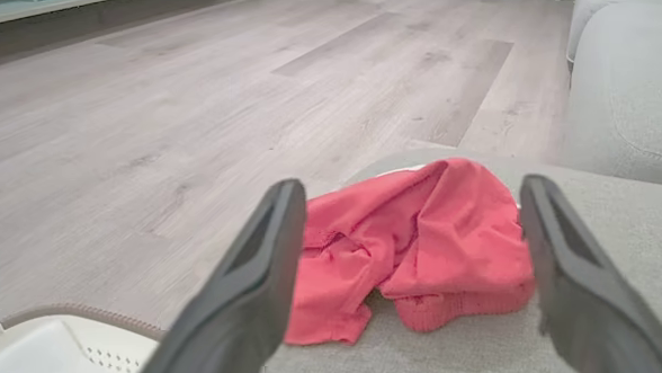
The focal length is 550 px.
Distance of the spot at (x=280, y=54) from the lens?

6.9 ft.

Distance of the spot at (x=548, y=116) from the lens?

5.3 ft.

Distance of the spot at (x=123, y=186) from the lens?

4.0 ft.

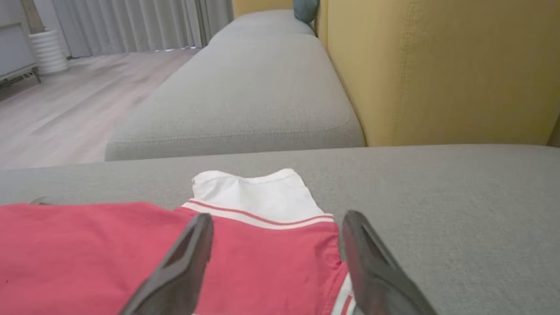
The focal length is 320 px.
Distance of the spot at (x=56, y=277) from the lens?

0.9 ft.

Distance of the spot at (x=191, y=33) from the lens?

12.1 ft.

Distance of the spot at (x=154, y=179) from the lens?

1.4 ft.

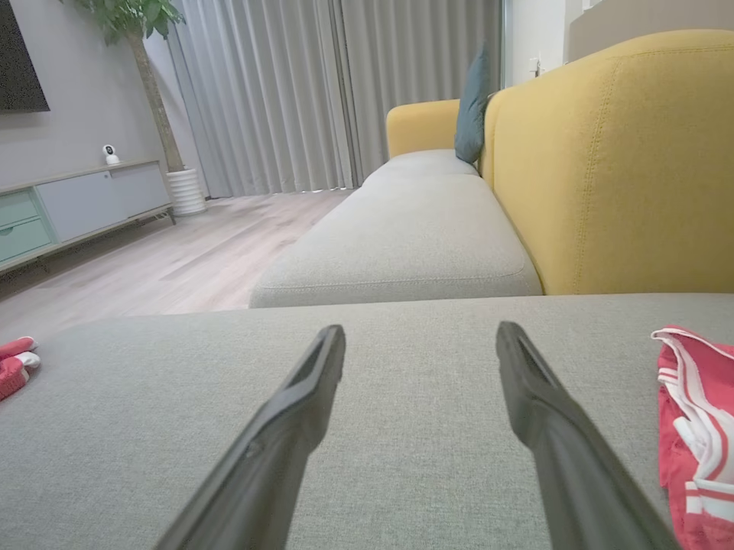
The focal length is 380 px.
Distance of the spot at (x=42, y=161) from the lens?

8.6 ft.

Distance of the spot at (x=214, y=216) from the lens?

11.0 ft.

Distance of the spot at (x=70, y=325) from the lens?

5.3 ft.

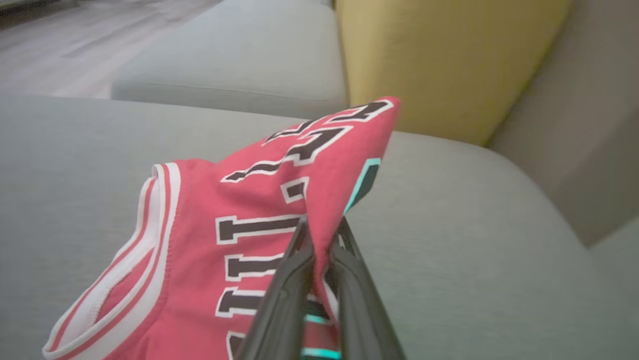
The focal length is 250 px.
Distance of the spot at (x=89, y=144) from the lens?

1.0 ft.

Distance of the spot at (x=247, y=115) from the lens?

1.3 ft.

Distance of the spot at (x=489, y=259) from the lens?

0.8 ft.

